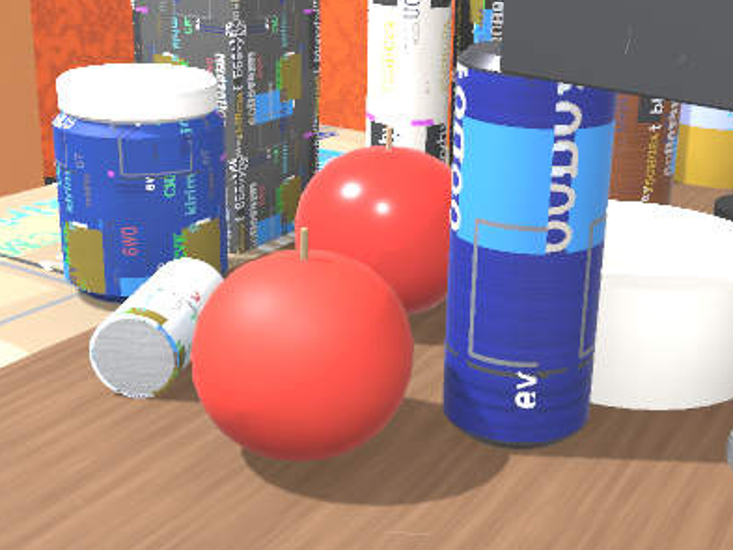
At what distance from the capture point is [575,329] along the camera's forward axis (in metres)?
0.348

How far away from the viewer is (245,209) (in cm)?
55.0

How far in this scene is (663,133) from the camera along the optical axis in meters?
0.532

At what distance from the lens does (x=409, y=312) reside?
17.85 inches

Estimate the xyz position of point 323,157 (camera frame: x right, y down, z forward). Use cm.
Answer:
(-3.0, -8.3, 74.9)

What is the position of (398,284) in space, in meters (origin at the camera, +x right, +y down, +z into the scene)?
(0.013, 0.004, 0.436)

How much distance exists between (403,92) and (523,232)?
344 millimetres

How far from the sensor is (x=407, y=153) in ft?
1.483

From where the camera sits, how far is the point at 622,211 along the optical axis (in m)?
0.465

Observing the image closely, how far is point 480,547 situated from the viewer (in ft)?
1.019

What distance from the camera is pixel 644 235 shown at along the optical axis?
0.464 m
